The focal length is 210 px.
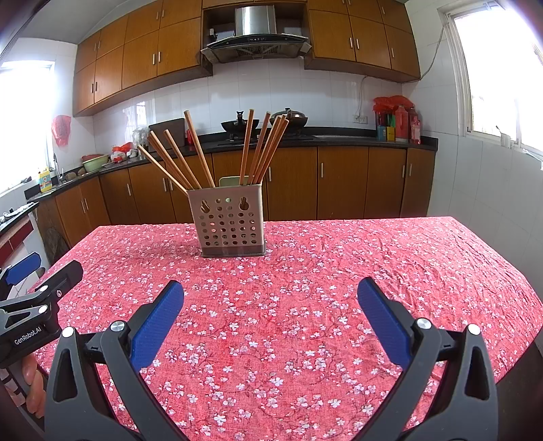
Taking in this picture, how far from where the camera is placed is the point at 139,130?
1666 millimetres

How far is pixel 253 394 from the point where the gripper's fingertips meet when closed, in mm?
147

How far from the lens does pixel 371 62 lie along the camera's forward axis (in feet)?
4.13

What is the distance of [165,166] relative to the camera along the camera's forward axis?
1.40m

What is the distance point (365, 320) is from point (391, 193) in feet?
5.31

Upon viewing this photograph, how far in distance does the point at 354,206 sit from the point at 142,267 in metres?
1.56

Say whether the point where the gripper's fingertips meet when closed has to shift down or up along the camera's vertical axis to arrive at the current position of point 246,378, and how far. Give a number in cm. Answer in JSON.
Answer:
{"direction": "down", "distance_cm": 13.4}

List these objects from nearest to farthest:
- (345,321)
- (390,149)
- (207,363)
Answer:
(207,363), (345,321), (390,149)

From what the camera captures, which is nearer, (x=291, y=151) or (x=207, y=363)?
(x=207, y=363)

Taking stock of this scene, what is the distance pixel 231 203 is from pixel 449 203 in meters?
1.85

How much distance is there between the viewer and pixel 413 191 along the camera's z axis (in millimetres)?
1529

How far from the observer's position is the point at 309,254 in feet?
1.31

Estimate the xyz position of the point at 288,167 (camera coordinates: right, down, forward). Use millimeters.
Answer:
(124, -375, 1455)

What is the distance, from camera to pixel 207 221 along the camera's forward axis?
0.37 metres

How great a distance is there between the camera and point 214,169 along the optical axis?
1.44 m

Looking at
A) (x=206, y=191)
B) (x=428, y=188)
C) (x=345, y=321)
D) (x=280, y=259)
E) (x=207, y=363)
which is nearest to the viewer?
(x=207, y=363)

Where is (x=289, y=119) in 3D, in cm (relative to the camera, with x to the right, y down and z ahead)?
(13.9, -77.1, 147.5)

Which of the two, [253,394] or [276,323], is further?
[276,323]

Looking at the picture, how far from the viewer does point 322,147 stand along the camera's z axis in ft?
4.59

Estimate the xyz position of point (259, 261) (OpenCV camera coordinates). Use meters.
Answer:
(-0.021, 0.076, 0.384)

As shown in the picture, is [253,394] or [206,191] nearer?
[253,394]

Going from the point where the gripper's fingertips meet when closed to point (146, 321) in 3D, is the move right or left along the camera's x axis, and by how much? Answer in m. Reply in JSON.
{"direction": "left", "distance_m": 0.053}

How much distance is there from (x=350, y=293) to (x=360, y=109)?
206.6 cm

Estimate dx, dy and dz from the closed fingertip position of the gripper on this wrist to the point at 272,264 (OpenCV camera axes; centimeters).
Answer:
(0.0, 4.2, 24.6)

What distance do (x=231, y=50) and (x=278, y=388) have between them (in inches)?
76.43

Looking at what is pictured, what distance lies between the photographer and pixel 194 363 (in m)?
0.19

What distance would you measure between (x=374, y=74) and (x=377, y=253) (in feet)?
6.77
